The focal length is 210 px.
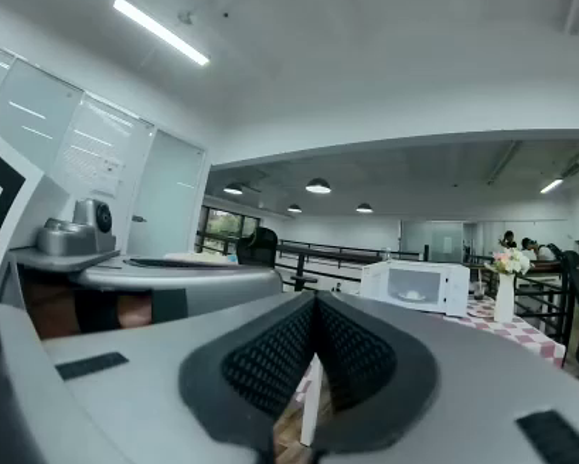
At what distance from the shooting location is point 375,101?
1923mm

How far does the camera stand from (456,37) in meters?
1.298

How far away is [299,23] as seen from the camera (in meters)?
1.950

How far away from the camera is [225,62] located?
2.735 m

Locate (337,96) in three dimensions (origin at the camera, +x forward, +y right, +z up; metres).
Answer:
(2.233, 0.564, 1.652)

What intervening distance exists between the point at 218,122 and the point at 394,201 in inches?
196.21

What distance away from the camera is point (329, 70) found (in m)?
2.334

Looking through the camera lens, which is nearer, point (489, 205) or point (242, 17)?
point (242, 17)

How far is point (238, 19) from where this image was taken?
195.8 centimetres

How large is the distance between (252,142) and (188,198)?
1.402 m

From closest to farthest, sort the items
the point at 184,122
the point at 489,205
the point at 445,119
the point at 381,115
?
1. the point at 445,119
2. the point at 381,115
3. the point at 184,122
4. the point at 489,205

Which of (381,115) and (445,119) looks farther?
(381,115)

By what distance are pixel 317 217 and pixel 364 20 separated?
16.930ft

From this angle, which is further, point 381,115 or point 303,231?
point 303,231

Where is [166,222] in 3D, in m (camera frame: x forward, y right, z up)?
(3.159, -1.904, 0.091)

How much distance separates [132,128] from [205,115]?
4.216 ft

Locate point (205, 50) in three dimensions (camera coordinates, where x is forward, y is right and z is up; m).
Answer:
(2.472, -1.388, 2.670)

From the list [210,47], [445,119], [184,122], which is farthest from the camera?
[184,122]

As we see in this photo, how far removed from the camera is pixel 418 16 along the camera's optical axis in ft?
4.667

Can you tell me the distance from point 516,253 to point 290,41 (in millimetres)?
3379

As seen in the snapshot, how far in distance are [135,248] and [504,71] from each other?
16.315ft

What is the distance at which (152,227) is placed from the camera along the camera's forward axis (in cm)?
299.4

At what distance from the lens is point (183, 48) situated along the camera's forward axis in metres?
1.637
